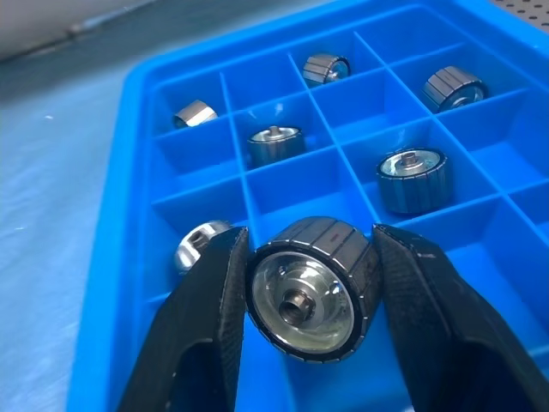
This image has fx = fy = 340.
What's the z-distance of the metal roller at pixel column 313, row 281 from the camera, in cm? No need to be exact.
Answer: 9 cm.
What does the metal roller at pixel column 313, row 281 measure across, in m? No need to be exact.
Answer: 0.04 m.
